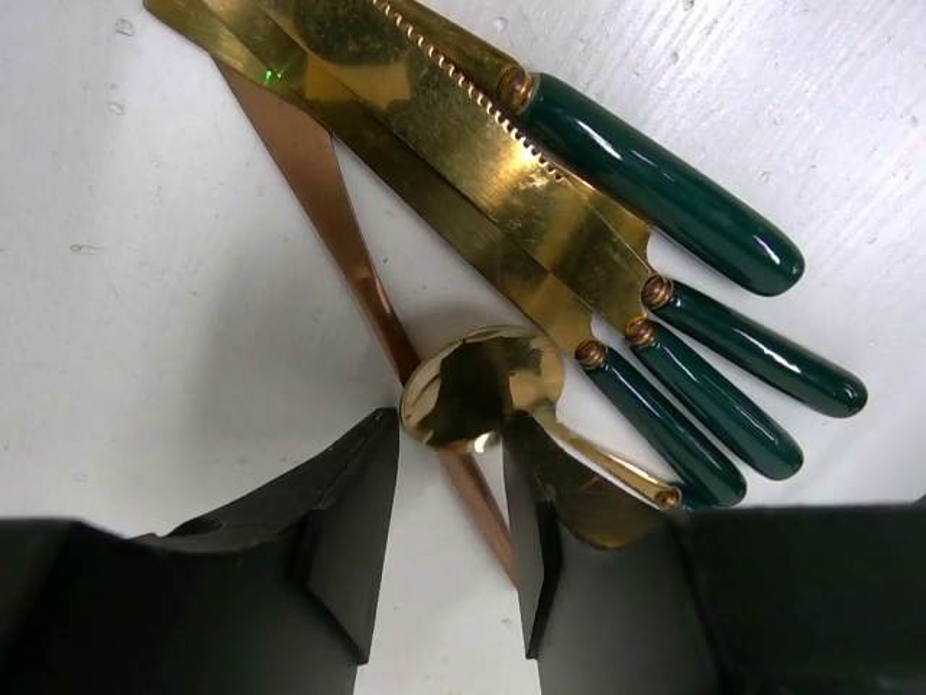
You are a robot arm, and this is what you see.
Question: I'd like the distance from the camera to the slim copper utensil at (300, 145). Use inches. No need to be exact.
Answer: Its depth is about 4 inches.

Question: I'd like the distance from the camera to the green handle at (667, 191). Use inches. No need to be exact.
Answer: Its depth is about 5 inches.

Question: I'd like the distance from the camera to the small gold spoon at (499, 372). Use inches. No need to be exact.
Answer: Its depth is about 5 inches.

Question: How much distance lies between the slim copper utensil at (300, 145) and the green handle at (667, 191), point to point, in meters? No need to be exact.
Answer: 0.07 meters

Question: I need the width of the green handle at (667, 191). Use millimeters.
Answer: Probably around 13 millimeters.

